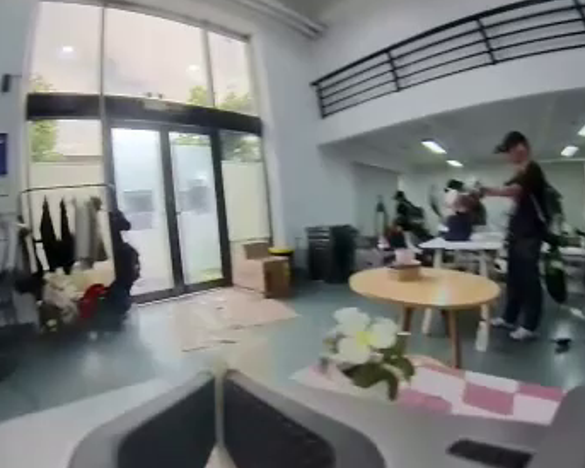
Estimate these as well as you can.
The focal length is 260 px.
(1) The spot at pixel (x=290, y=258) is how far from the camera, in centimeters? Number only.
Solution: 409.4
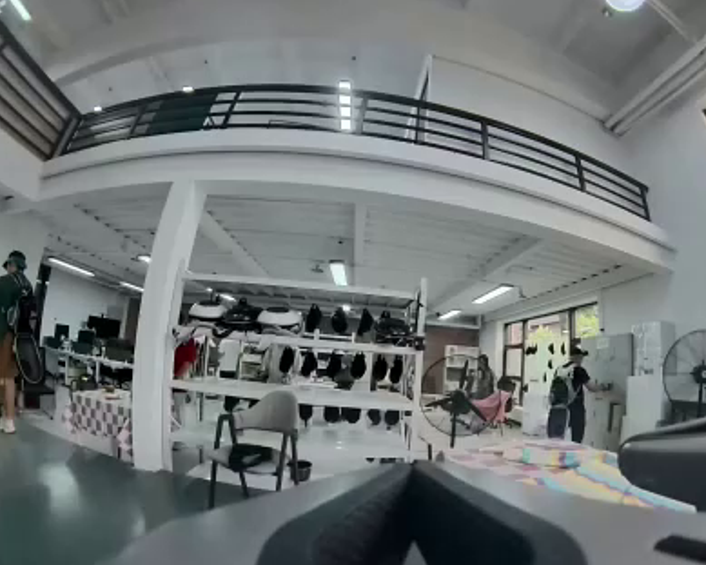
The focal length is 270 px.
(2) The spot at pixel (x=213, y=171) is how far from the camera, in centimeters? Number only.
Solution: 221.6
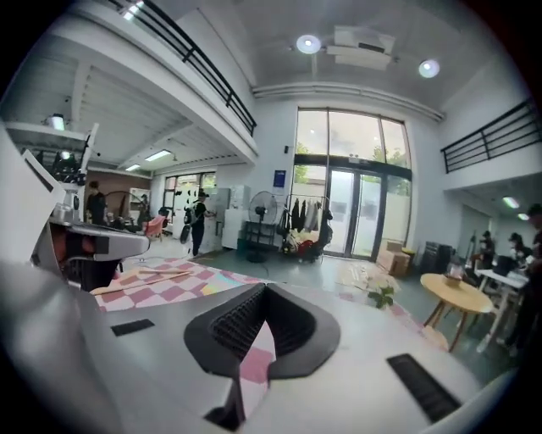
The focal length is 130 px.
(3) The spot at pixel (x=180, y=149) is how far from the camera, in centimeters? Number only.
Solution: 296.7
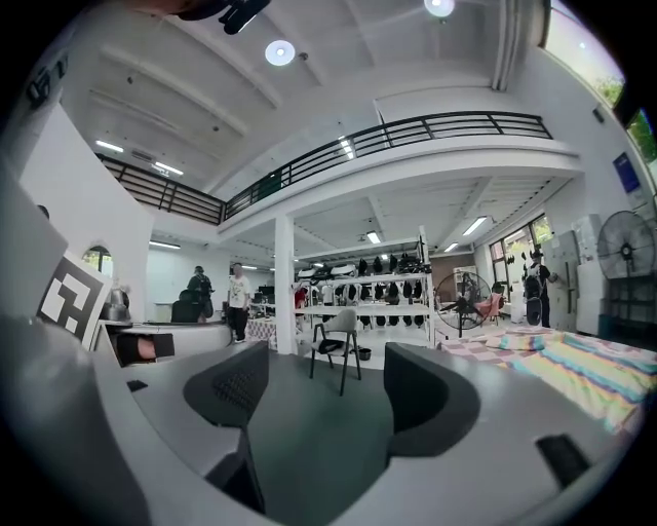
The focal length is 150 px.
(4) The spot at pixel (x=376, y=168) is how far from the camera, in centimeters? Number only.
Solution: 180.5
